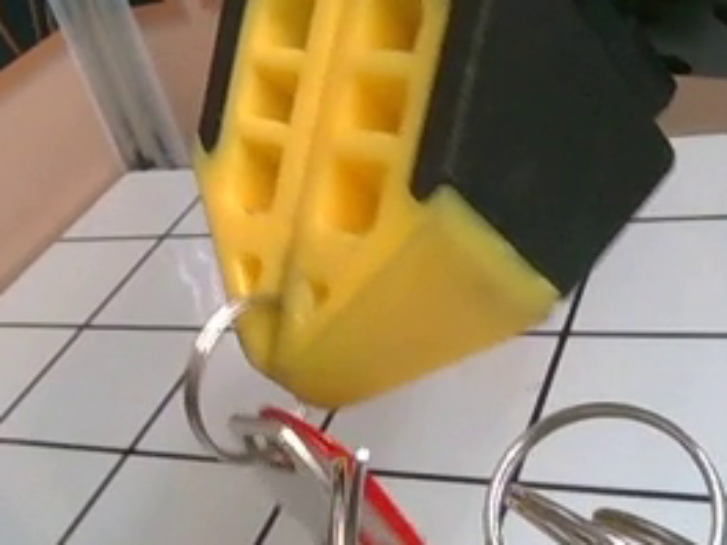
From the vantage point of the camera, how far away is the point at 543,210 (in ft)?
0.490

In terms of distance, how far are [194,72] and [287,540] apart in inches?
19.93

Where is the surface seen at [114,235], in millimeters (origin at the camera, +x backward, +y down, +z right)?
(-766, -27, -177)

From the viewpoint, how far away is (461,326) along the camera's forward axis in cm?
15.3

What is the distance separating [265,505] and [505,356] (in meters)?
0.135

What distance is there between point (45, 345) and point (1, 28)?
0.901 ft

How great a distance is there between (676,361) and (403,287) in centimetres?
37.8

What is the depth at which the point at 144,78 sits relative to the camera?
2.896 ft

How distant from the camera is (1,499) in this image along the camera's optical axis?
0.544 meters

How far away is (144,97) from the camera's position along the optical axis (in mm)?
890

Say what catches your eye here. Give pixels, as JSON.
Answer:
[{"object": "red-headed key", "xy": [389, 516]}, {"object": "keyring", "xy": [720, 532]}]

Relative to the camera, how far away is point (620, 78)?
15.7cm

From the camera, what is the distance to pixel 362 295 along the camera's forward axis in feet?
0.468

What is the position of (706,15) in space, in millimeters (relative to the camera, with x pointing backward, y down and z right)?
(-165, -39, 52)

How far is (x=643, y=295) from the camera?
541mm

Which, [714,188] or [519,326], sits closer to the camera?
[519,326]

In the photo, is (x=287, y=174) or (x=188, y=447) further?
(x=188, y=447)

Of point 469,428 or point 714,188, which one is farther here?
point 714,188
